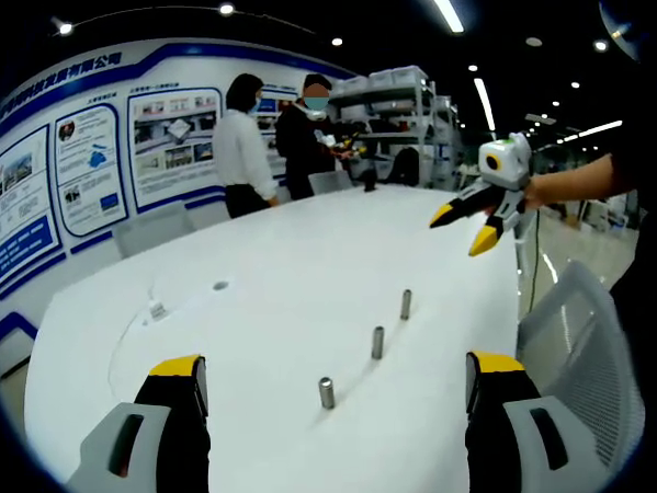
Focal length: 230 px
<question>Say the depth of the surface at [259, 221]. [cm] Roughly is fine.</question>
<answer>101 centimeters.</answer>
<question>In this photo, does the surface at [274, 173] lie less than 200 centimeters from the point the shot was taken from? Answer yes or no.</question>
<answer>No.</answer>
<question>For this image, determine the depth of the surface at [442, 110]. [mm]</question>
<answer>2595 millimeters.</answer>
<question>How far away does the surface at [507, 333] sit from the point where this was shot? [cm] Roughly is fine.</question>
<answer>29 centimeters.</answer>
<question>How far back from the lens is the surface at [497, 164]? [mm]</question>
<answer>250 millimeters.</answer>
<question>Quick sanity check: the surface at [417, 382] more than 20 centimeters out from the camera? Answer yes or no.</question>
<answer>Yes.</answer>
